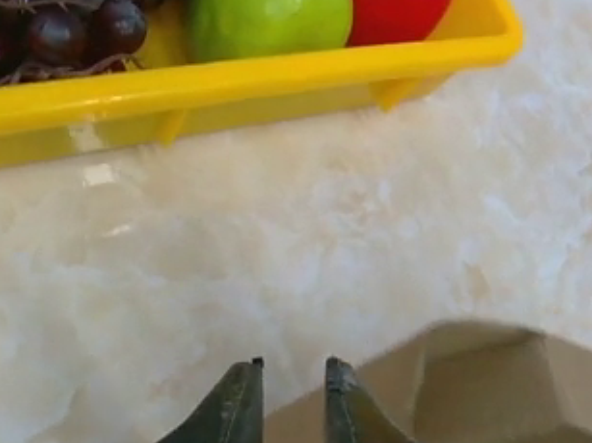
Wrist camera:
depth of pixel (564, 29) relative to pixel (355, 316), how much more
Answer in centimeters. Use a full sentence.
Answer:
The distance from the camera to pixel (564, 29) minus the distance to pixel (355, 316) comes out to 18.0 cm.
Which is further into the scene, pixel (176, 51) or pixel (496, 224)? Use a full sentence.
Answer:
For pixel (176, 51) versus pixel (496, 224), the deeper object is pixel (496, 224).
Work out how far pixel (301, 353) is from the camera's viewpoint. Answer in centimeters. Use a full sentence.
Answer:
The z-distance from the camera to pixel (301, 353) is 31.9 cm.
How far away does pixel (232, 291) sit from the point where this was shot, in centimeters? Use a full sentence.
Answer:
The camera depth at pixel (232, 291) is 31.6 cm.
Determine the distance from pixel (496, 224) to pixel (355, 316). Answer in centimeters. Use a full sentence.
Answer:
Taking depth into account, pixel (496, 224) and pixel (355, 316) are 11.4 cm apart.
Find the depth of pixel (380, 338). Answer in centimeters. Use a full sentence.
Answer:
The camera sees pixel (380, 338) at a depth of 34.1 cm.
